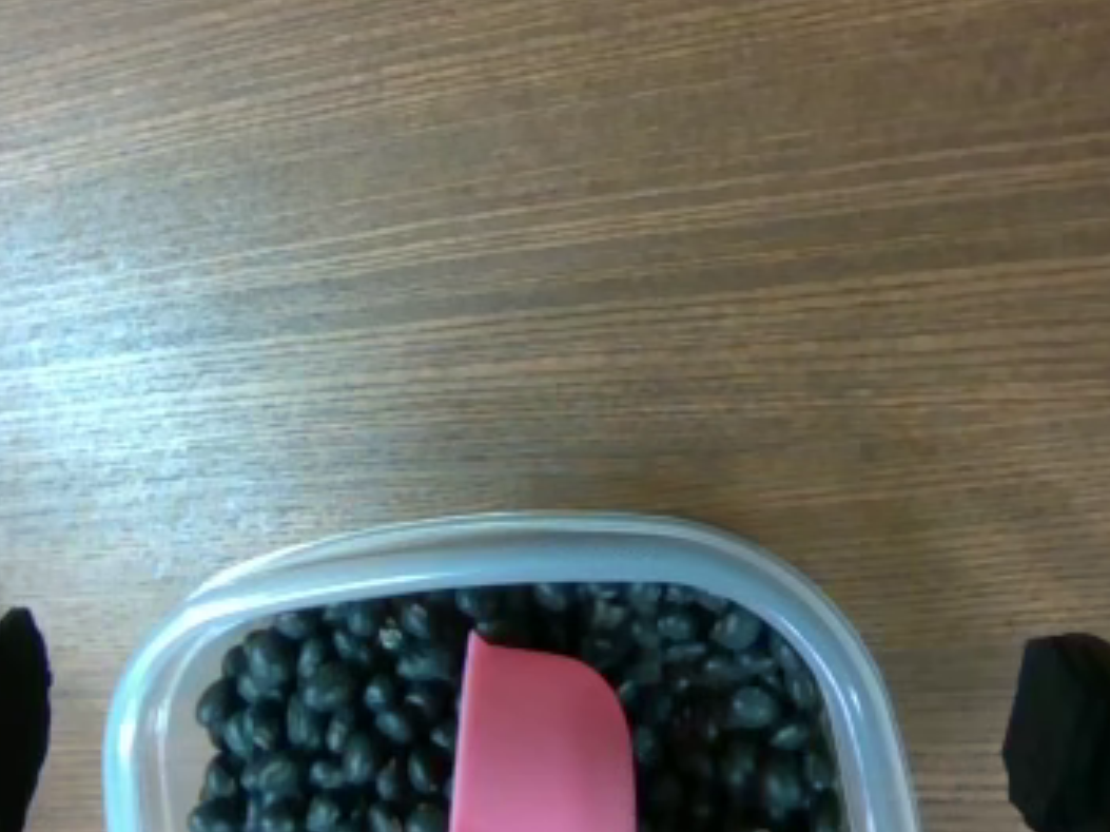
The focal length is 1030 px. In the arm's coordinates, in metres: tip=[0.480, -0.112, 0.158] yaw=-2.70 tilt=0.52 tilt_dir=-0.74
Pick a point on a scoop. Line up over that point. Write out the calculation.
Scoop: at (545, 748)
Where the gripper would land: (664, 517)
Error right in the picture ≈ -0.022 m
Error up in the picture ≈ -0.044 m
Picture right, in the arm's axes = (cos(yaw), sin(yaw)) = (cos(-2.70), sin(-2.70)) = (-0.904, -0.427)
Picture up, in the arm's axes = (-sin(yaw), cos(yaw)) = (0.427, -0.904)
Move = error right * picture right + error up * picture up = -0.022 * (-0.904, -0.427) + (-0.044) * (0.427, -0.904) = (0.001, 0.049) m
Goal = tip + move = (0.480, -0.112) + (0.001, 0.049) = (0.481, -0.063) m
Length of the move = sqrt(0.001^2 + 0.049^2) = 0.049 m
Lined up before moving (within 0.02 m)? 0.049 >= 0.02, so no
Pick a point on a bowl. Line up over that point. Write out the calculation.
Bowl: at (504, 545)
Where the gripper would land: (664, 517)
Error right in the picture ≈ -0.030 m
Error up in the picture ≈ -0.006 m
Picture right, in the arm's axes = (cos(yaw), sin(yaw)) = (cos(-2.70), sin(-2.70)) = (-0.904, -0.427)
Picture up, in the arm's axes = (-sin(yaw), cos(yaw)) = (0.427, -0.904)
Move = error right * picture right + error up * picture up = -0.030 * (-0.904, -0.427) + (-0.006) * (0.427, -0.904) = (0.025, 0.018) m
Goal = tip + move = (0.480, -0.112) + (0.025, 0.018) = (0.505, -0.094) m
Length of the move = sqrt(0.025^2 + 0.018^2) = 0.031 m
Lined up before moving (within 0.02 m)? 0.031 >= 0.02, so no
